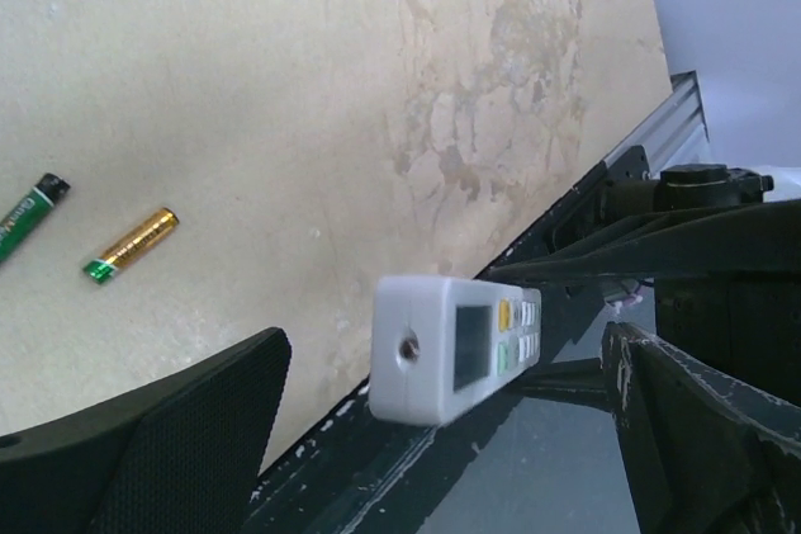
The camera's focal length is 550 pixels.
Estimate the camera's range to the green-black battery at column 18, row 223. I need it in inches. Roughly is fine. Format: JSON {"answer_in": 8}
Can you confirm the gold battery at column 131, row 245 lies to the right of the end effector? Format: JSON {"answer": false}
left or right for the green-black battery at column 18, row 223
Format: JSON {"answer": "left"}
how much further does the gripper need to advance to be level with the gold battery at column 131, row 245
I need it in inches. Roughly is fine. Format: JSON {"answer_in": 3}
